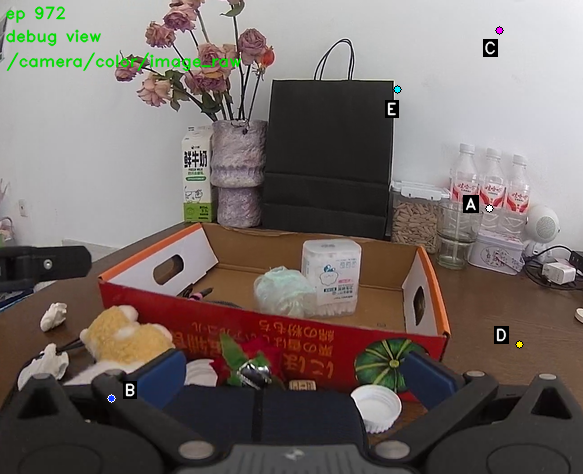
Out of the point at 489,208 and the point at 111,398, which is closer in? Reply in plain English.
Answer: The point at 111,398 sits closer.
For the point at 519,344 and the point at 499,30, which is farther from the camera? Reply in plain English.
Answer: The point at 499,30 is the farther one.
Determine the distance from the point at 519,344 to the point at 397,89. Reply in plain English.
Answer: 555 mm
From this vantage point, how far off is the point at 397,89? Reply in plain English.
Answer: About 646 mm.
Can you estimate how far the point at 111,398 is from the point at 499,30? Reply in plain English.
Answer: approx 843 mm
